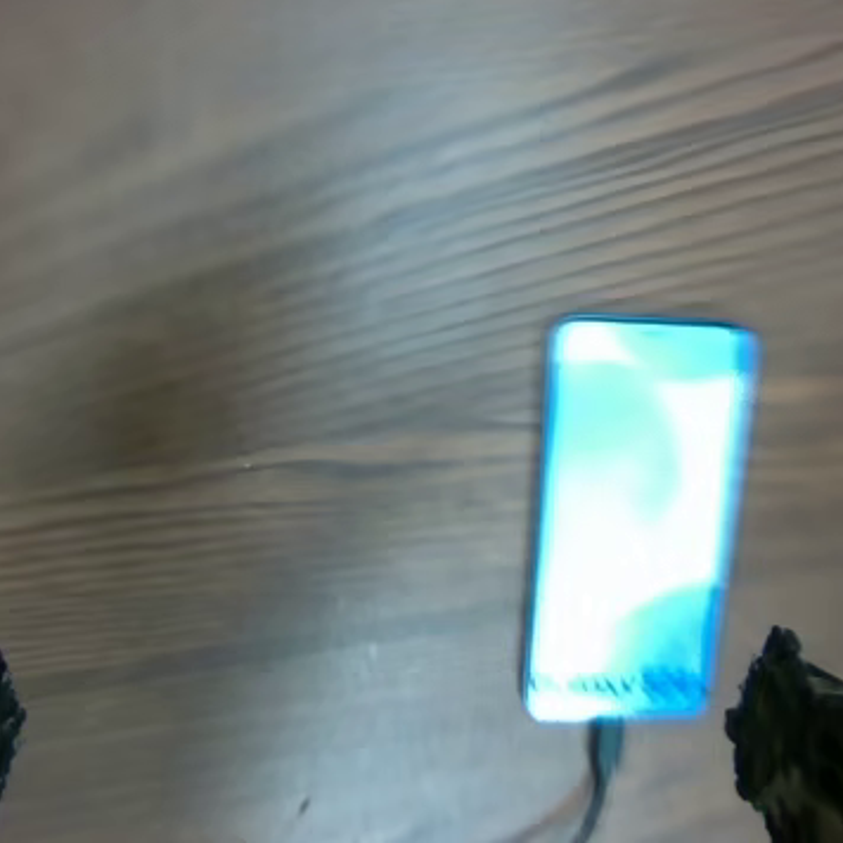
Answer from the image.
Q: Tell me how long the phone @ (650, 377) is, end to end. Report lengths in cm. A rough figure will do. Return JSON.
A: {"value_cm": 16}
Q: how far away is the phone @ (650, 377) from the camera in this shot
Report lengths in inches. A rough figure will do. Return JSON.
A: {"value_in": 11}
